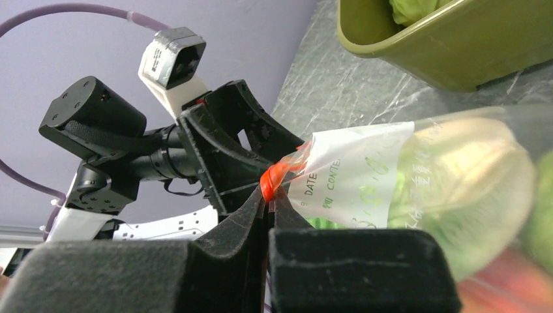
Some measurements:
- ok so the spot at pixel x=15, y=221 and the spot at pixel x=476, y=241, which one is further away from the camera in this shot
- The spot at pixel x=15, y=221.
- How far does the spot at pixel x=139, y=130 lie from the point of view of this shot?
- Approx. 10.7 in.
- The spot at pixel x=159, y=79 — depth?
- Approx. 8.7 in.
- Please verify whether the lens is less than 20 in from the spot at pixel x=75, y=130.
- Yes.
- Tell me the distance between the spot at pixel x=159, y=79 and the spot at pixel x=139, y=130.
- Approx. 2.9 in.
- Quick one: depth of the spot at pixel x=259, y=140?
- Approx. 11.7 in.
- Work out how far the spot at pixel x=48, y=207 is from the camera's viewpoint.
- Approx. 24.2 in.
